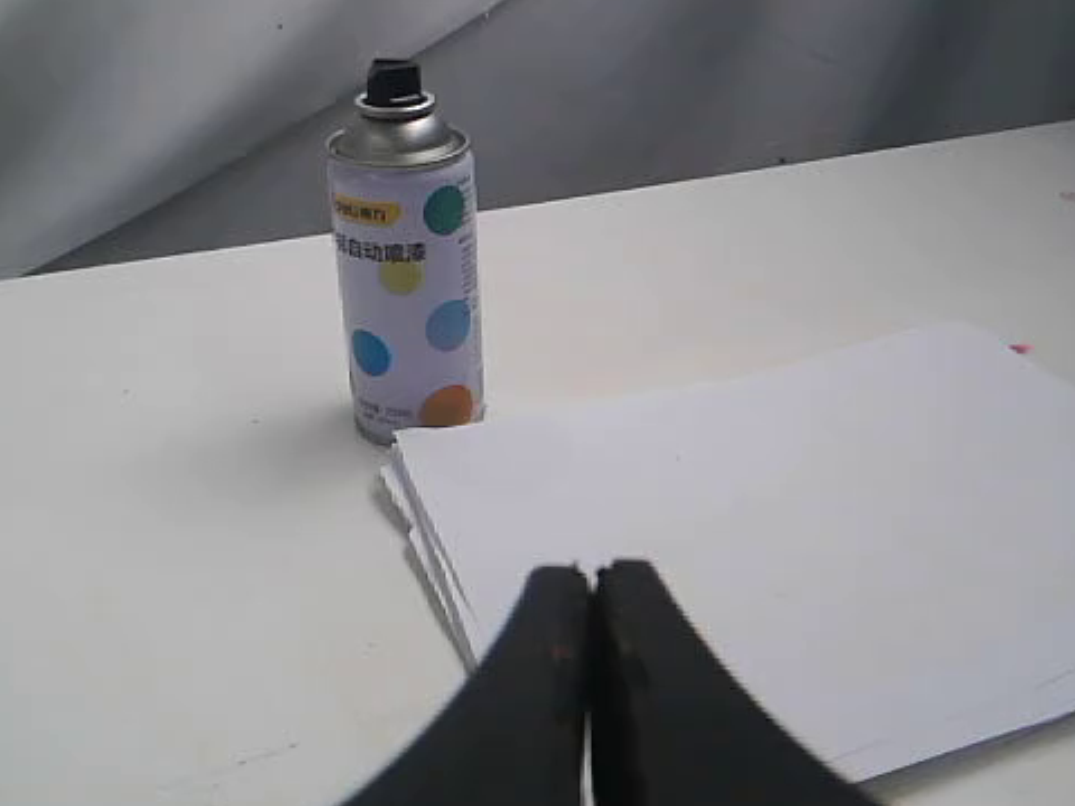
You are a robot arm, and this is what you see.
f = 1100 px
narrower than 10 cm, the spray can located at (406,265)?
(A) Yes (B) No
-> A
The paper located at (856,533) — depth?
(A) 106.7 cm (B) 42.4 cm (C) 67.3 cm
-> B
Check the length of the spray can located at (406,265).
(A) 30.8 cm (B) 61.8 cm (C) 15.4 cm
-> C
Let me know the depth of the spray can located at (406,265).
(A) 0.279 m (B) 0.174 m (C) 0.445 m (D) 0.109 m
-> C
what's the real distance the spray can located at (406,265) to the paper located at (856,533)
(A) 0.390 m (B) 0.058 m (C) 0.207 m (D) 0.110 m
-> C
